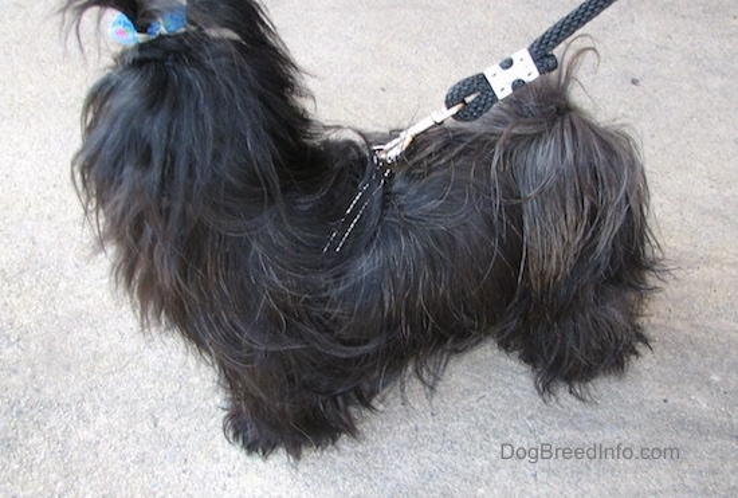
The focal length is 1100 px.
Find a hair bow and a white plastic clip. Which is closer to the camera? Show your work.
Hair bow: pixel (153, 31), depth ≈ 61.9 cm
White plastic clip: pixel (412, 133), depth ≈ 75.4 cm
Compare the depths: 61.9 < 75.4
Answer: hair bow
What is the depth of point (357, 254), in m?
0.739
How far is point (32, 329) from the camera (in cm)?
95.8
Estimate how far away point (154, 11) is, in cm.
61.8
